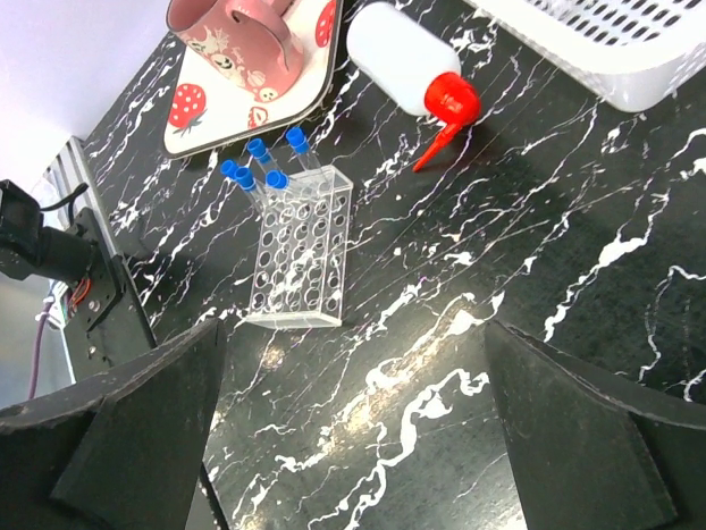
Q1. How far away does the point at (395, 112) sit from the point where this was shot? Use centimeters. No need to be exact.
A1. 41 centimeters

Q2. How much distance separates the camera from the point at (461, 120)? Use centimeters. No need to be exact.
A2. 33 centimeters

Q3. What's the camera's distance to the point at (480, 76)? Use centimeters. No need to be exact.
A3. 37 centimeters

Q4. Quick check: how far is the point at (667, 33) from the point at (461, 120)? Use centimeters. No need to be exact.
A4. 15 centimeters

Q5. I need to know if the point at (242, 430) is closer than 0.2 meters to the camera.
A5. no

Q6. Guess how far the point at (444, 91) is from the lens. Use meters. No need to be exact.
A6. 0.33 meters

